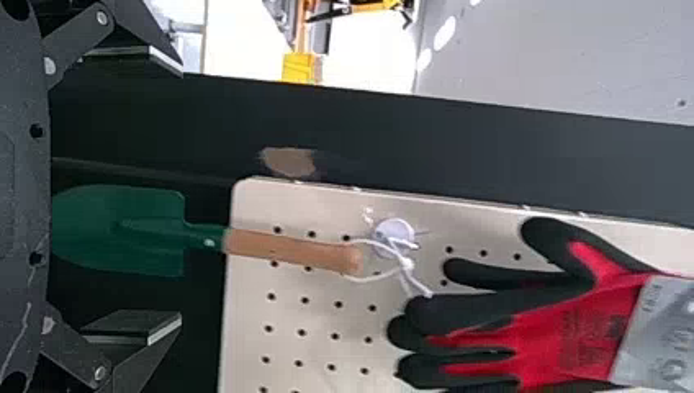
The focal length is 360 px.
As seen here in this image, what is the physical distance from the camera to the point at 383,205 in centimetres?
29.3

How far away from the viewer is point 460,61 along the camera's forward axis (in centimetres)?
371.0

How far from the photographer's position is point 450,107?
33.0cm

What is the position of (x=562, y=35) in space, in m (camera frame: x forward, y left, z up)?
(2.765, -1.693, 1.264)

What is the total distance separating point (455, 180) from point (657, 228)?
16.9 cm

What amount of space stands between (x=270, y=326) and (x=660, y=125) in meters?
0.40

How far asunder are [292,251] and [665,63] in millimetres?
3506

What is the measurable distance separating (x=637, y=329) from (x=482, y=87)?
3766mm

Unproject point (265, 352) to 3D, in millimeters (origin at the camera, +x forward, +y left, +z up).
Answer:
(309, 71, -138)

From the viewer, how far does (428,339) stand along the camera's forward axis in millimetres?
211

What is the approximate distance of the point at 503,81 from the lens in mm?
3306

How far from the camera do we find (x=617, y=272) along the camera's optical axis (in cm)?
20.1

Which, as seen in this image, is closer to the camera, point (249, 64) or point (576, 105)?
point (249, 64)

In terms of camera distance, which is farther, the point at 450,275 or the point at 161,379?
the point at 161,379

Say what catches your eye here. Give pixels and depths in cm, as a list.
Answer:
- green trowel (121, 228): 24.5 cm
- gloves (565, 326): 20.9 cm

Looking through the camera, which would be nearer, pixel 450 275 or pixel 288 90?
pixel 450 275

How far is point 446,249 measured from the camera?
302mm

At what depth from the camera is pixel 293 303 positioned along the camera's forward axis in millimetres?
304
